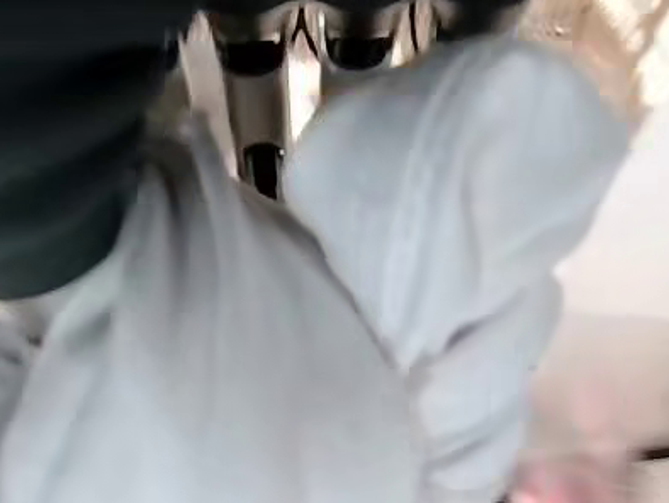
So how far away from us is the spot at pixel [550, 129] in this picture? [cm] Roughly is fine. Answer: 11 cm
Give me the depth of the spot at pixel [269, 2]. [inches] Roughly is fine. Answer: 4 in
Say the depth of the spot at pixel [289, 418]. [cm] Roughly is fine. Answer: 10 cm
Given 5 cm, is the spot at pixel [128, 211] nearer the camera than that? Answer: no
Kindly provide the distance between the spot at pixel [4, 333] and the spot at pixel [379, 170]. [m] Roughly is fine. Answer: 0.08 m
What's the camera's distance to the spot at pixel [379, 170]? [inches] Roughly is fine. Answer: 4 in
